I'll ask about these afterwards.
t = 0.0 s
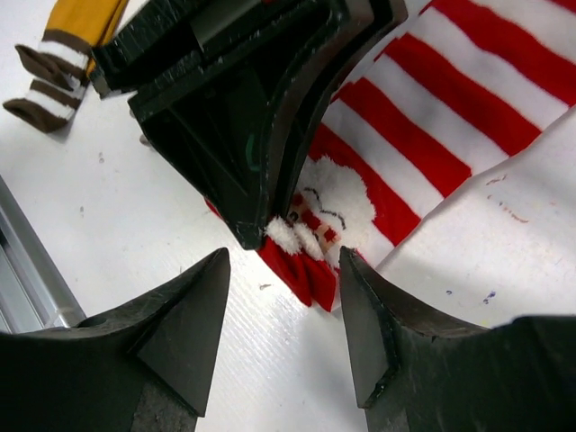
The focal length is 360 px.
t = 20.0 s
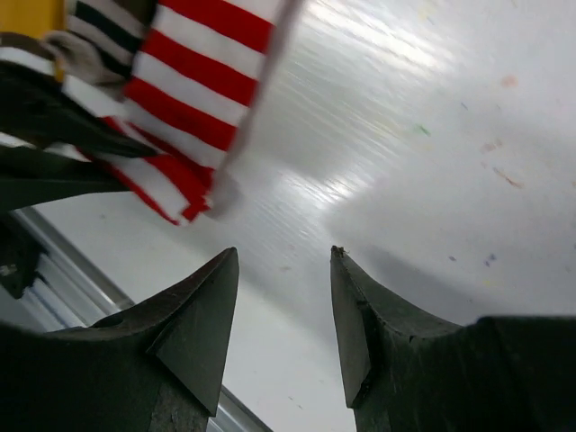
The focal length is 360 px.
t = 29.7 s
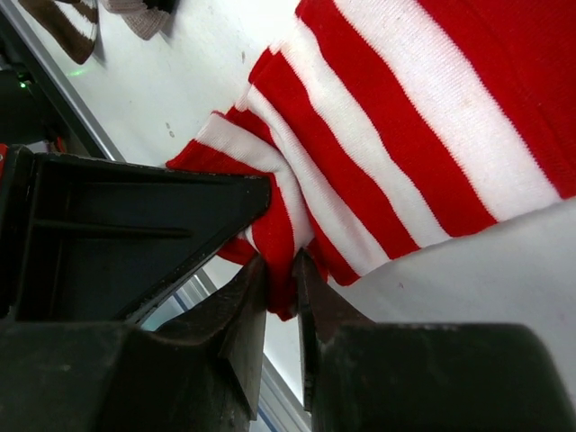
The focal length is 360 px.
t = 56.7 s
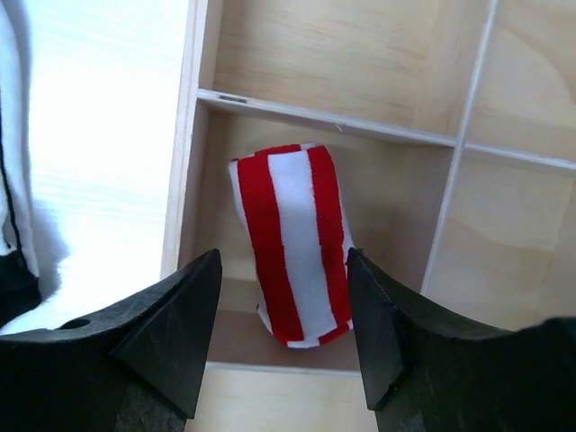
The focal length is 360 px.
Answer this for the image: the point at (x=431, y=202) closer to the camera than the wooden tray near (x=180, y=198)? No.
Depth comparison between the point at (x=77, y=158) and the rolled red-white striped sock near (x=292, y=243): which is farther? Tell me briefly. The point at (x=77, y=158) is more distant.
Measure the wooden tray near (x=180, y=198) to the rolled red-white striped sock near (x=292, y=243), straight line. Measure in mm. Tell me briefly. 47 millimeters
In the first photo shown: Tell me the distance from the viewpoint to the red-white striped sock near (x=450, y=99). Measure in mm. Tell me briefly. Close to 160 millimeters.
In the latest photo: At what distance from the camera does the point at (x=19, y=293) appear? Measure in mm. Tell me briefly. Somewhere near 171 millimeters.
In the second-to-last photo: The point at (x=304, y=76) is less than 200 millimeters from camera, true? Yes.
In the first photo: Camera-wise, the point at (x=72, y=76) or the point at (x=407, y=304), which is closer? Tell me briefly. I'd say the point at (x=407, y=304).
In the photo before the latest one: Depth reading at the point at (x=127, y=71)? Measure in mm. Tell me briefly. 203 millimeters from the camera.
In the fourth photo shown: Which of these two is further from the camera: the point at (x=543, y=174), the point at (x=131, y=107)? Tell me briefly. My answer is the point at (x=543, y=174).
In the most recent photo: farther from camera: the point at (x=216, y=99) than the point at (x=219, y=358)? No.
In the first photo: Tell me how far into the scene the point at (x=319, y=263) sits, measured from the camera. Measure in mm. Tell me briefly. The camera is 165 millimeters from the point at (x=319, y=263).
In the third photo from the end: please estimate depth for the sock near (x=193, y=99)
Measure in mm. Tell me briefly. Roughly 205 millimeters from the viewpoint.
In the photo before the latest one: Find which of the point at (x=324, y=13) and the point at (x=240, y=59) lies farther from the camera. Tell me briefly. The point at (x=240, y=59) is the more distant one.
